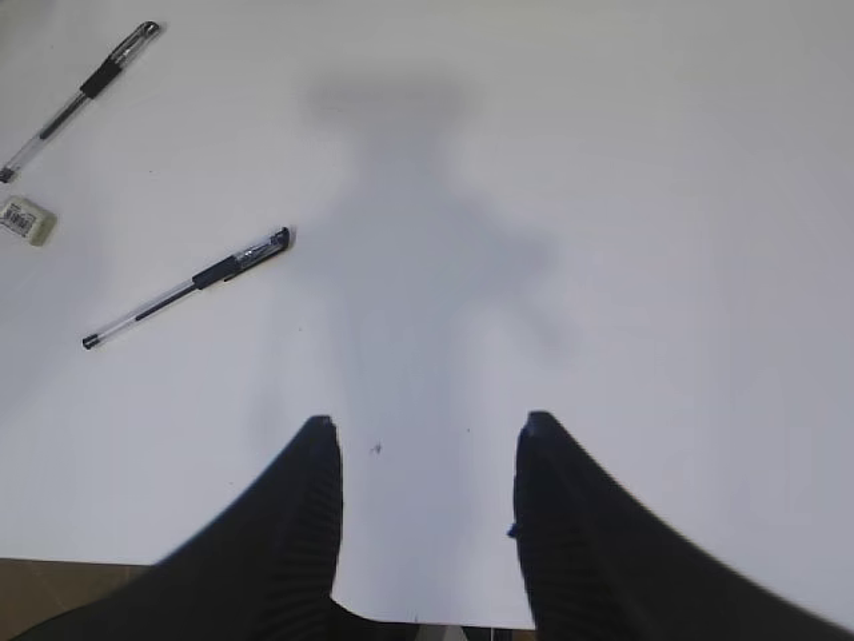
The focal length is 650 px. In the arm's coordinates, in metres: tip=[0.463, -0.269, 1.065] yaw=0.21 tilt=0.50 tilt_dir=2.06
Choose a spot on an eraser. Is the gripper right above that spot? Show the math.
Eraser: pixel (24, 219)
Going straight down, the gripper lands at: (481, 360)
Gap right in the image ≈ -0.301 m
Gap up in the image ≈ 0.093 m
Image right, in the arm's axes = (cos(yaw), sin(yaw)) = (cos(0.21), sin(0.21)) = (0.978, 0.208)
Image up, in the arm's axes = (-sin(yaw), cos(yaw)) = (-0.208, 0.978)
Move = gap right × image right + gap up × image up = -0.301 × (0.978, 0.208) + 0.093 × (-0.208, 0.978) = (-0.314, 0.028) m
Goal = tip + move = (0.463, -0.269) + (-0.314, 0.028) = (0.149, -0.241) m
Distance to move = √((-0.314)² + 0.028²) = 0.315 m
Lined up (within 0.02 m)? 0.315 ≥ 0.02, so no
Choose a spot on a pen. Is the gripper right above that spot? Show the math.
Pen: pixel (247, 259)
Going straight down, the gripper lands at: (481, 360)
Gap right in the image ≈ -0.148 m
Gap up in the image ≈ 0.063 m
Image right, in the arm's axes = (cos(yaw), sin(yaw)) = (cos(0.21), sin(0.21)) = (0.978, 0.208)
Image up, in the arm's axes = (-sin(yaw), cos(yaw)) = (-0.208, 0.978)
Move = gap right × image right + gap up × image up = -0.148 × (0.978, 0.208) + 0.063 × (-0.208, 0.978) = (-0.158, 0.031) m
Goal = tip + move = (0.463, -0.269) + (-0.158, 0.031) = (0.305, -0.238) m
Distance to move = √((-0.158)² + 0.031²) = 0.161 m
Lined up (within 0.02 m)? 0.161 ≥ 0.02, so no
